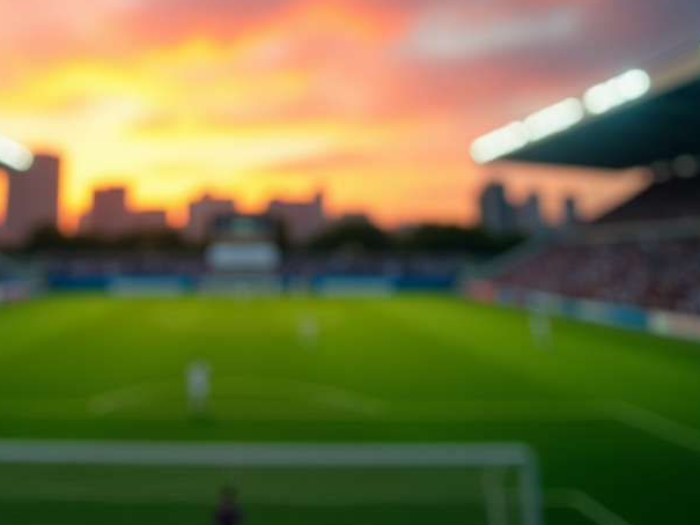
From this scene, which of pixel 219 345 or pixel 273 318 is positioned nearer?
pixel 219 345

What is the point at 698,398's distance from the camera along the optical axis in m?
19.5

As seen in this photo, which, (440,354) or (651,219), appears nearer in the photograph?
(440,354)

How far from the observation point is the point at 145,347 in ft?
78.6

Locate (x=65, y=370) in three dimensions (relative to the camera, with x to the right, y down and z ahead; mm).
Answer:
(-9588, 3681, 18676)

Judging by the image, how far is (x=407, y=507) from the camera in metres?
10.1

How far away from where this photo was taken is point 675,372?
2309cm

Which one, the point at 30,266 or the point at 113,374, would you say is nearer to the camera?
the point at 113,374

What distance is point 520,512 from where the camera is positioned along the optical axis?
33.8ft

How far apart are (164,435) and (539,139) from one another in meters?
33.1

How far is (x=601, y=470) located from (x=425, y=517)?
4.59 m

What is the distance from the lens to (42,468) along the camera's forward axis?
1026 centimetres

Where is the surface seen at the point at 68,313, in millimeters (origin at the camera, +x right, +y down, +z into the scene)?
(-17972, 3415, 35086)

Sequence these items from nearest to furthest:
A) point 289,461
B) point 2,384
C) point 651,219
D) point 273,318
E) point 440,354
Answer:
point 289,461 → point 2,384 → point 440,354 → point 273,318 → point 651,219

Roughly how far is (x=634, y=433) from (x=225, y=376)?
35.8 feet

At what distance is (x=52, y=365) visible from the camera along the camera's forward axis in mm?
19276

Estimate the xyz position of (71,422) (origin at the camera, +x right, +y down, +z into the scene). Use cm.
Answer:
(-658, 377, 1323)

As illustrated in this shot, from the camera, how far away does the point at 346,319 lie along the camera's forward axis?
36.5 m

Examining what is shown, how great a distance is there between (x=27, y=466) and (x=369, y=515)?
6101 millimetres

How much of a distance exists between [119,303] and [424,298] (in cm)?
2569

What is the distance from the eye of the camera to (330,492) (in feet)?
34.1

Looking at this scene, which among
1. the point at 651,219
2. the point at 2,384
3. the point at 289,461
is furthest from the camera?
the point at 651,219

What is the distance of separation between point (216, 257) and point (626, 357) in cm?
3842
